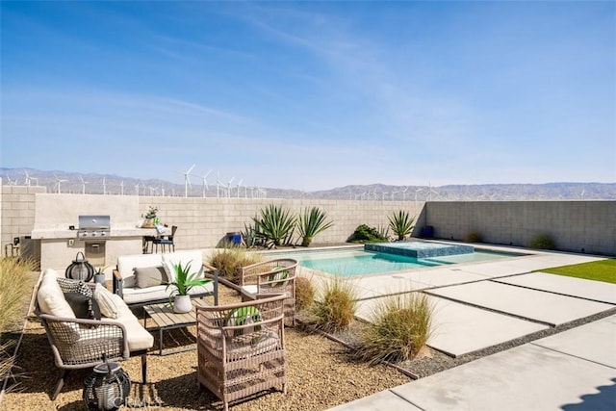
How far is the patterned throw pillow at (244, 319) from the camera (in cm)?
315.4
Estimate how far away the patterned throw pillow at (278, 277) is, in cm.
527.0
